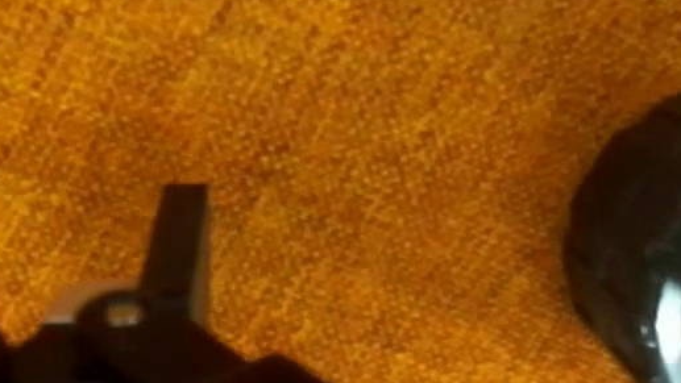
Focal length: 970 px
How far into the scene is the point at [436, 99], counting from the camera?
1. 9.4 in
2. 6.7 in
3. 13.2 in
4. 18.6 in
2.
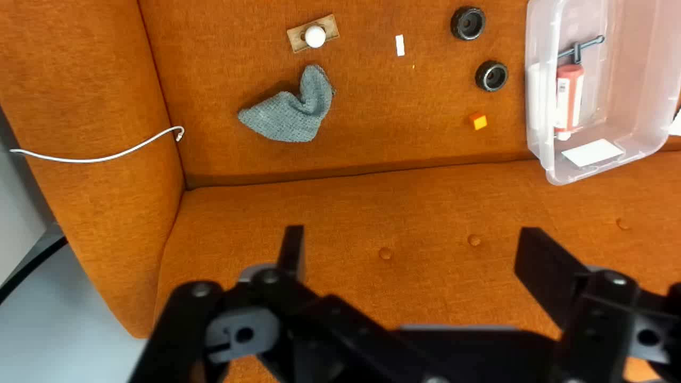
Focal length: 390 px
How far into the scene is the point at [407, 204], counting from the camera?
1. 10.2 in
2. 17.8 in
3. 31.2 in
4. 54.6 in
3.
